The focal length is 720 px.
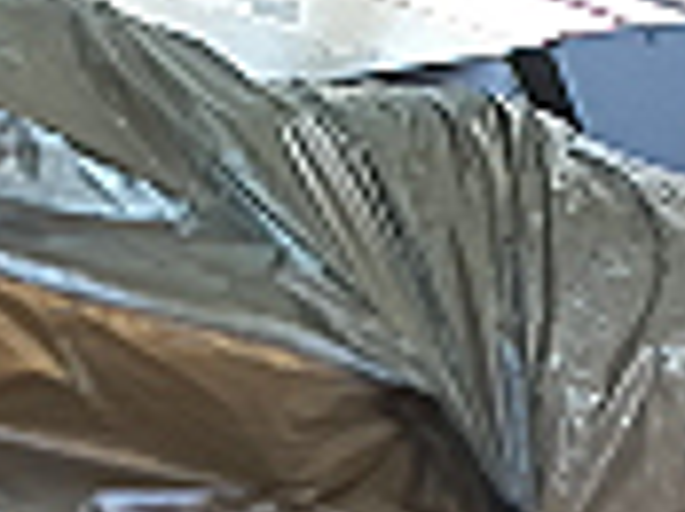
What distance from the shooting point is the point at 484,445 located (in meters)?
0.120

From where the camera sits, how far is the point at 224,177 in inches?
5.63

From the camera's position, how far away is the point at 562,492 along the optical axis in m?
0.119

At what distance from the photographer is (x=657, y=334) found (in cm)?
13.7

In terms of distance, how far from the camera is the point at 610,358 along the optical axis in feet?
0.430

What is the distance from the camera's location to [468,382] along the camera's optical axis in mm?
126

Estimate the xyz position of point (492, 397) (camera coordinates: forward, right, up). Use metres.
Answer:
(0.125, 0.027, -0.025)

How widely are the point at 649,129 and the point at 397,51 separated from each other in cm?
41.2

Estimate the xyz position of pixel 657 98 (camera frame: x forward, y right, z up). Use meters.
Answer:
(0.604, 0.273, 0.137)

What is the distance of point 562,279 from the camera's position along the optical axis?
0.458ft

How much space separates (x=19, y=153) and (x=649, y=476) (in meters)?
0.132

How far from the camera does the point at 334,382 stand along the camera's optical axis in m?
0.122

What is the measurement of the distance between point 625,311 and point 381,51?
822mm

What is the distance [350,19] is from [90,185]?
0.820m
